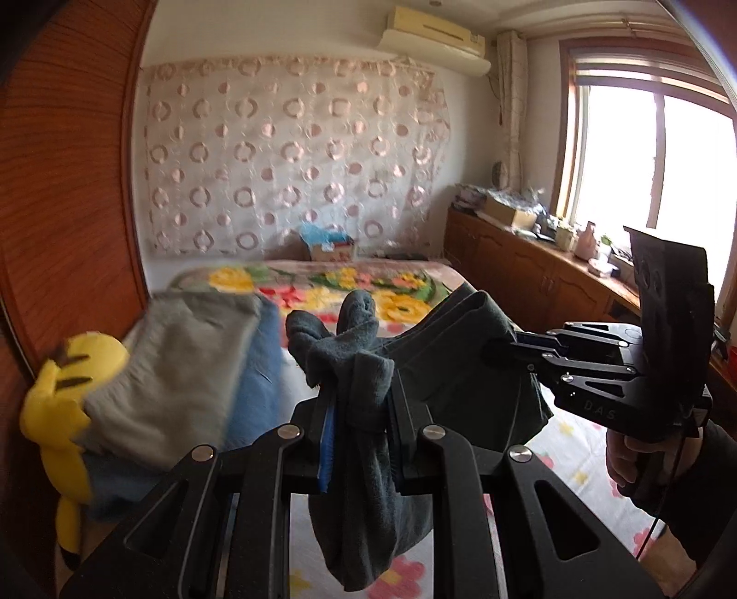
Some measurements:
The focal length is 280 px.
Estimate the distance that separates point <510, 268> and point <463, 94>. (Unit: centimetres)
141.0 centimetres.
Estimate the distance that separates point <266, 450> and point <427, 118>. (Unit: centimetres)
220.7 centimetres.
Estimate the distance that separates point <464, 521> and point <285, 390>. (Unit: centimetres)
30.3 centimetres.
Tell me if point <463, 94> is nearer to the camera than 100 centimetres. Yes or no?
No.
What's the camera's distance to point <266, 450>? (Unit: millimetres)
70 millimetres.
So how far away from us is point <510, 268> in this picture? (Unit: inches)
63.4 inches.
